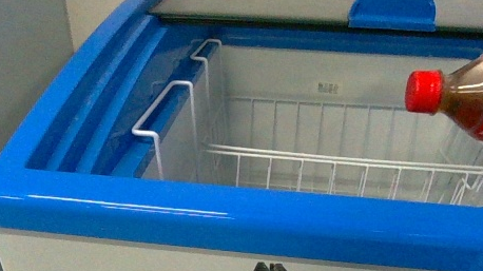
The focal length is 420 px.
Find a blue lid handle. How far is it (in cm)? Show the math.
Pixel: (394, 6)
Edge pixels: (353, 4), (435, 8)
Apparent size = √((435 − 353)² + (8 − 4)²) = 82 px
Real size ≈ 7.5 cm
Depth = focal length × real size / apparent size = 420 × 7.5 / 82 = 38.4 cm
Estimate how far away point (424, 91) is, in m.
0.29
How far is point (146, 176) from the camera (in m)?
0.33
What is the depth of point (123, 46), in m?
0.37
